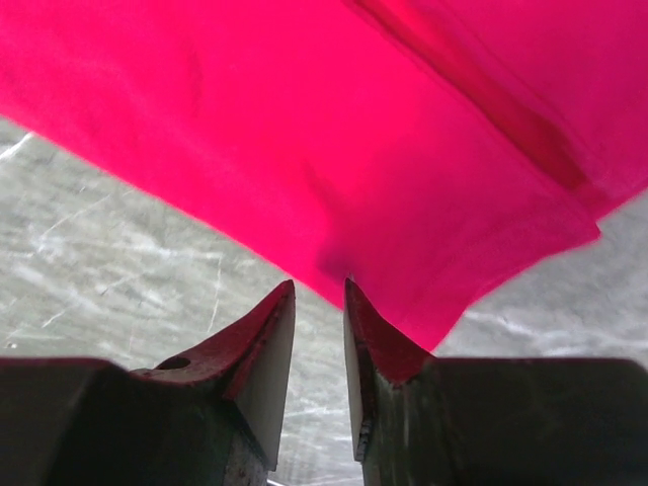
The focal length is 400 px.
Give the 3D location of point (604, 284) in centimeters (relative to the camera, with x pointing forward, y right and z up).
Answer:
(16.4, 11.3, -1.8)

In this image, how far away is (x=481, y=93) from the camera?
4.68 inches

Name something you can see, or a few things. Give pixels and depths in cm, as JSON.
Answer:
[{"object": "red hem", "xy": [265, 253], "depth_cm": 17.5}]

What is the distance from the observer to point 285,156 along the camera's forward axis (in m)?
0.14

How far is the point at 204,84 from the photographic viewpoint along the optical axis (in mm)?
130

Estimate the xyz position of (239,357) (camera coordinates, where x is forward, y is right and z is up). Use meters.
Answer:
(0.080, -0.019, -0.023)

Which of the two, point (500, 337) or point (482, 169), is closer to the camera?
point (482, 169)

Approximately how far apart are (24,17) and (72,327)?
0.19m

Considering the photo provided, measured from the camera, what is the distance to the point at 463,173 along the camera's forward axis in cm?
13.6

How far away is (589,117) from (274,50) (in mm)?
97

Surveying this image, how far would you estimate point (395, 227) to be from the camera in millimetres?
154

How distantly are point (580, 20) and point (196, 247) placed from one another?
0.531 ft

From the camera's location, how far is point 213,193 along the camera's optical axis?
6.19 inches

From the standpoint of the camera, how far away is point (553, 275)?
16.5cm

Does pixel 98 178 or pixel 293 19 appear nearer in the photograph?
pixel 293 19

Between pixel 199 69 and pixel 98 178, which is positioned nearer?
pixel 199 69

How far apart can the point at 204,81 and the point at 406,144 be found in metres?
0.07

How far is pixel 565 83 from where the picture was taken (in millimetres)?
113
